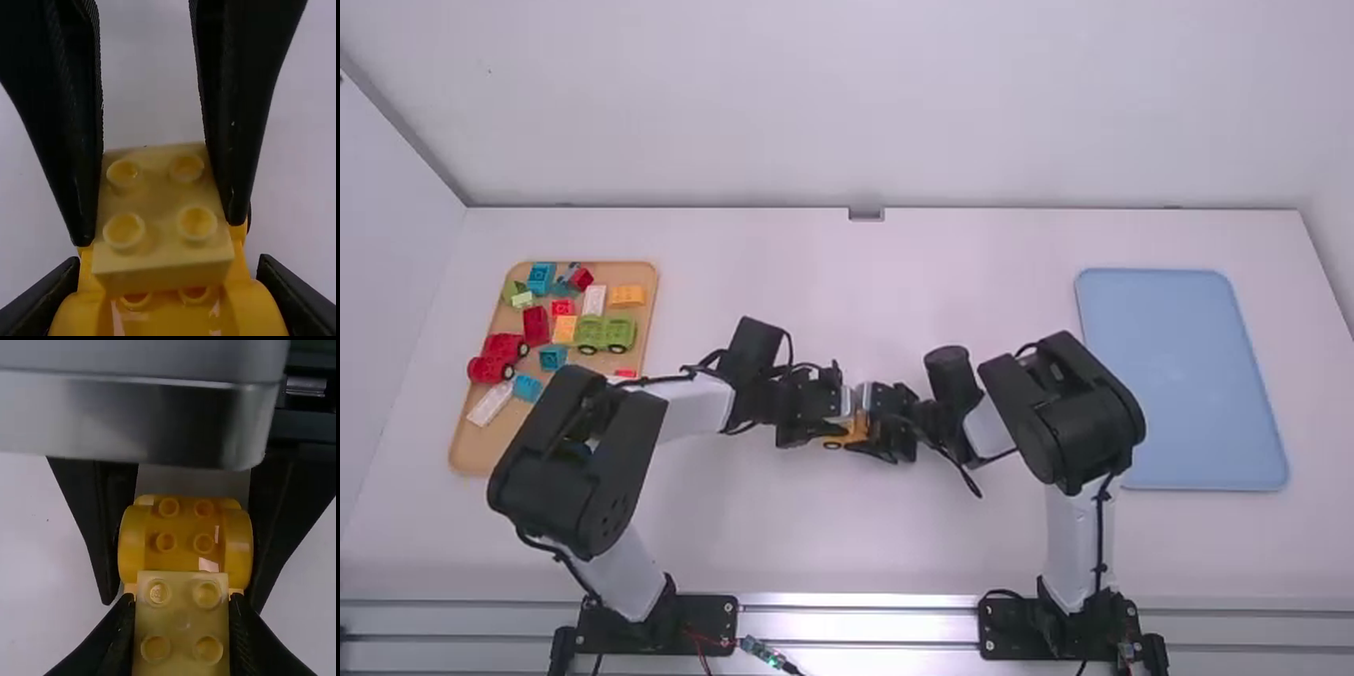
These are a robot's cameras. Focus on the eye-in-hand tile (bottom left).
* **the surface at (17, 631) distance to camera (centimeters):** 13.7
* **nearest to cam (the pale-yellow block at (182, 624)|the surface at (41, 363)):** surface at (41, 363)
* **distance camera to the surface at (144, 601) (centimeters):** 9.1
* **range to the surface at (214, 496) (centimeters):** 15.5
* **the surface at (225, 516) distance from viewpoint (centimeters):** 10.6
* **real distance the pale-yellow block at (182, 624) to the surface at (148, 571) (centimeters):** 2.1
